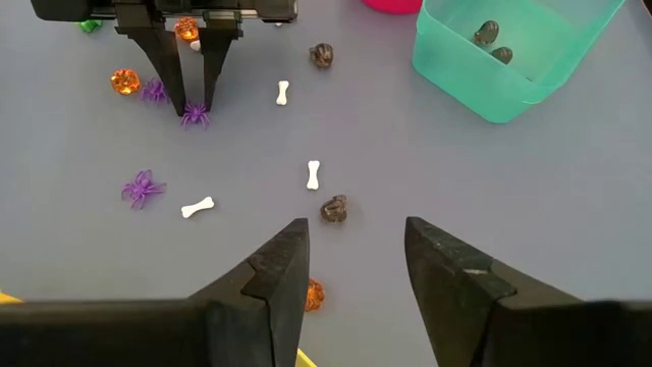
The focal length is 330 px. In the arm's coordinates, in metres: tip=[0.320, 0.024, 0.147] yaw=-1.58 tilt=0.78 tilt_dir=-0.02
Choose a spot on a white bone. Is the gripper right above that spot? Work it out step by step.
White bone: at (205, 204)
Going straight down, the gripper lands at: (337, 290)
Error right in the picture ≈ -0.105 m
Error up in the picture ≈ 0.063 m
Picture right, in the arm's axes = (cos(yaw), sin(yaw)) = (cos(-1.58), sin(-1.58)) = (-0.009, -1.000)
Picture up, in the arm's axes = (-sin(yaw), cos(yaw)) = (1.000, -0.009)
Move = error right * picture right + error up * picture up = -0.105 * (-0.009, -1.000) + 0.063 * (1.000, -0.009) = (0.064, 0.104) m
Target = tip + move = (0.320, 0.024) + (0.064, 0.104) = (0.384, 0.128) m
Length of the move = sqrt(0.064^2 + 0.104^2) = 0.122 m
Lined up (within 0.02 m)? 0.122 >= 0.02, so no
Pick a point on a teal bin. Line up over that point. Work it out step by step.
Teal bin: at (551, 29)
Going straight down, the gripper lands at: (337, 290)
Error right in the picture ≈ 0.232 m
Error up in the picture ≈ 0.265 m
Picture right, in the arm's axes = (cos(yaw), sin(yaw)) = (cos(-1.58), sin(-1.58)) = (-0.009, -1.000)
Picture up, in the arm's axes = (-sin(yaw), cos(yaw)) = (1.000, -0.009)
Move = error right * picture right + error up * picture up = 0.232 * (-0.009, -1.000) + 0.265 * (1.000, -0.009) = (0.263, -0.234) m
Target = tip + move = (0.320, 0.024) + (0.263, -0.234) = (0.583, -0.210) m
Length of the move = sqrt(0.263^2 + (-0.234)^2) = 0.352 m
Already lined up (within 0.02 m)? 0.352 >= 0.02, so no
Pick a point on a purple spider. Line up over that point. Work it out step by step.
Purple spider: at (141, 188)
Going straight down, the gripper lands at: (337, 290)
Error right in the picture ≈ -0.159 m
Error up in the picture ≈ 0.077 m
Picture right, in the arm's axes = (cos(yaw), sin(yaw)) = (cos(-1.58), sin(-1.58)) = (-0.009, -1.000)
Picture up, in the arm's axes = (-sin(yaw), cos(yaw)) = (1.000, -0.009)
Move = error right * picture right + error up * picture up = -0.159 * (-0.009, -1.000) + 0.077 * (1.000, -0.009) = (0.078, 0.158) m
Target = tip + move = (0.320, 0.024) + (0.078, 0.158) = (0.398, 0.182) m
Length of the move = sqrt(0.078^2 + 0.158^2) = 0.176 m
Already lined up (within 0.02 m)? 0.176 >= 0.02, so no
